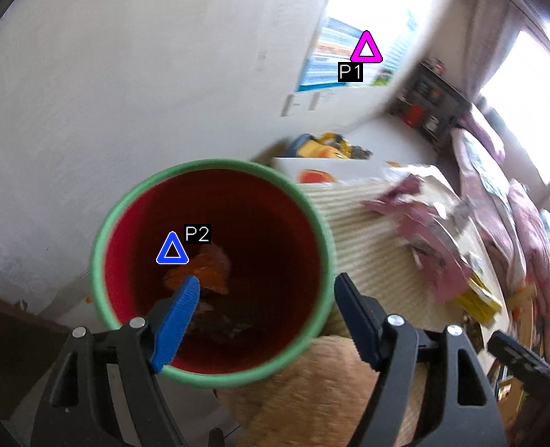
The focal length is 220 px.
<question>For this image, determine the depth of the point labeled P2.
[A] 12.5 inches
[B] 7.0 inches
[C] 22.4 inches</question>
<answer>A</answer>
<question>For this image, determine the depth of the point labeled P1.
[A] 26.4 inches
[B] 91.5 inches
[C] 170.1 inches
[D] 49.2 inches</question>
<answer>A</answer>
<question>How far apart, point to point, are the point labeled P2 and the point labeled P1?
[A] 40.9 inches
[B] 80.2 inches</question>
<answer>A</answer>
